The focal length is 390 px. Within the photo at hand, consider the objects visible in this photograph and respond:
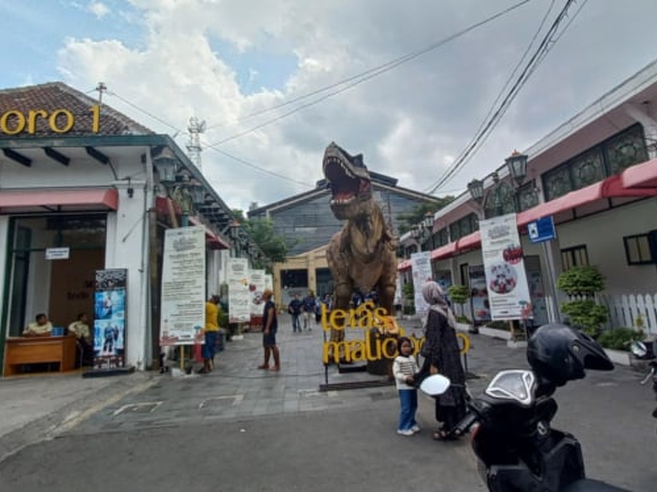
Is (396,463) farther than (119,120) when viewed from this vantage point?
No

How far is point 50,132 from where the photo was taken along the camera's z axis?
7.82 metres

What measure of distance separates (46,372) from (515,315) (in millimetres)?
9867

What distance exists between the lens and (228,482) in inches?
120

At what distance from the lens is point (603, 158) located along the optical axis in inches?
323

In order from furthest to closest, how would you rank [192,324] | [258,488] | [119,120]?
[119,120] > [192,324] > [258,488]

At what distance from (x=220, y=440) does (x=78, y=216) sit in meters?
6.67

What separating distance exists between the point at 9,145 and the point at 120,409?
19.1 feet

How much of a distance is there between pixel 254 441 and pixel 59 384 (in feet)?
16.2

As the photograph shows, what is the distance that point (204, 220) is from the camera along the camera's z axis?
12992 mm

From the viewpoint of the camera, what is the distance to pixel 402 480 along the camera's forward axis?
9.92ft

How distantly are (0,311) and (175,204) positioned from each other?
4298mm

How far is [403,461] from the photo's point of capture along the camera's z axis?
3.37 metres

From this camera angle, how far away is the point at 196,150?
25416 mm

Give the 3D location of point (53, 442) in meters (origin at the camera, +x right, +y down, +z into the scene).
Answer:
(-3.02, 2.16, 4.04)

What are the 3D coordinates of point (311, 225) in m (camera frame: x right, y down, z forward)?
(-1.69, -1.84, 35.47)

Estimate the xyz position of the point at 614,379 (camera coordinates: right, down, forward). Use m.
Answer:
(4.01, 1.90, 5.99)

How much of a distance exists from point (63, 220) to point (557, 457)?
9567 millimetres

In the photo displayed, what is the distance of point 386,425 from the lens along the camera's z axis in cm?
424

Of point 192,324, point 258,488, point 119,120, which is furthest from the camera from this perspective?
point 119,120

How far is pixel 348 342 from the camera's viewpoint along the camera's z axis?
616cm

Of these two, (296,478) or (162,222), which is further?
(162,222)

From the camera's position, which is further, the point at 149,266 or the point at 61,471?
the point at 149,266
